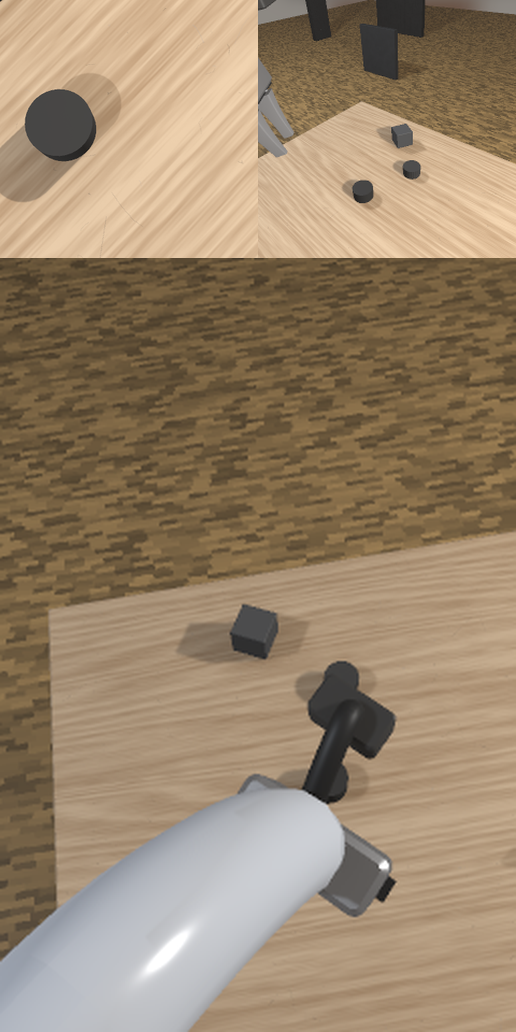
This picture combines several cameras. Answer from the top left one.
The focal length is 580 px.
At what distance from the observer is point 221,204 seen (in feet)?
1.079

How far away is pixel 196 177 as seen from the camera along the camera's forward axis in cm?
33.3

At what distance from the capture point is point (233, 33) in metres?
0.348

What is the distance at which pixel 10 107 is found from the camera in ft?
1.133

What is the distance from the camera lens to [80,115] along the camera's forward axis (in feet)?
1.052

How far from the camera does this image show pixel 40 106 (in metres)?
0.323

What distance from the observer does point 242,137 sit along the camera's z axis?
1.102 ft

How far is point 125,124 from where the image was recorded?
0.340 meters
